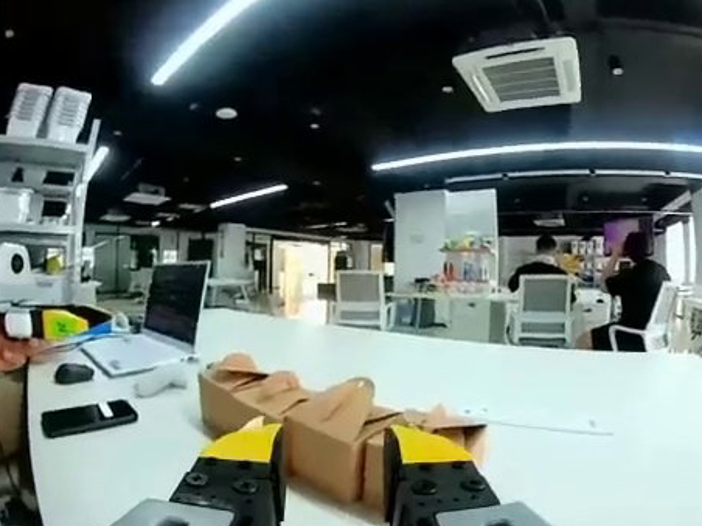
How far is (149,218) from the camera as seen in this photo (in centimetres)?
509.1

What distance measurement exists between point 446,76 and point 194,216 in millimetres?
4652

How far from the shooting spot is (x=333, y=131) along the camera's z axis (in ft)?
12.144

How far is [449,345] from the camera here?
3.426ft

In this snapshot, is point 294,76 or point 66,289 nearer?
point 66,289

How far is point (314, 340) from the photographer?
3.607 feet

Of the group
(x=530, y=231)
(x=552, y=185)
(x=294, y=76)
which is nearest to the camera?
(x=294, y=76)

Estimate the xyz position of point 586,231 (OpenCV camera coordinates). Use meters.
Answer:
(4.455, -0.627, 5.006)

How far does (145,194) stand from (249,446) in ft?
19.869

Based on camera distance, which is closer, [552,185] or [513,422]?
[513,422]

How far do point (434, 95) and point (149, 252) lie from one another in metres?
5.116

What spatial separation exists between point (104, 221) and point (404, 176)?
549.3 cm

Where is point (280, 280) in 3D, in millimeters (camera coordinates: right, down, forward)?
(-1176, 282, 5368)

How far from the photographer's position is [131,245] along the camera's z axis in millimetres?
4950

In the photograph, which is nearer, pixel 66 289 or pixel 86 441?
pixel 86 441

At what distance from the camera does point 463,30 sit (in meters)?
1.819

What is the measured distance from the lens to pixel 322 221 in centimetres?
567.3

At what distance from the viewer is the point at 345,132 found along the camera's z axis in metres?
3.756

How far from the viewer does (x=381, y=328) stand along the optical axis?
289.6cm

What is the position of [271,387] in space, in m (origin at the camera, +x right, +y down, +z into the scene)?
(-0.099, 0.155, 0.379)

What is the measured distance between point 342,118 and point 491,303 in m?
2.519

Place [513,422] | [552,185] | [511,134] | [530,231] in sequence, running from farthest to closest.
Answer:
[530,231] > [552,185] > [511,134] > [513,422]

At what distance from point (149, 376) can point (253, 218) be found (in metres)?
5.195
